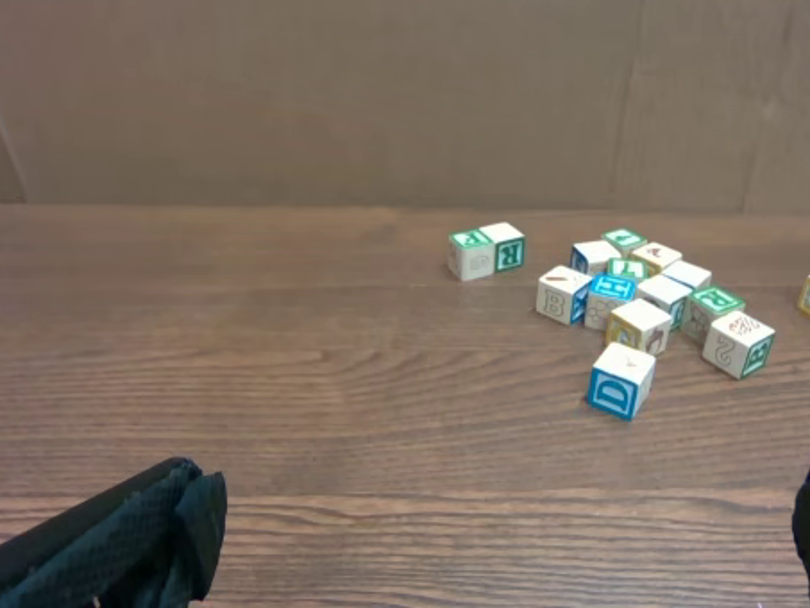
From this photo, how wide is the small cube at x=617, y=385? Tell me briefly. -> Close to 3.4 centimetres.
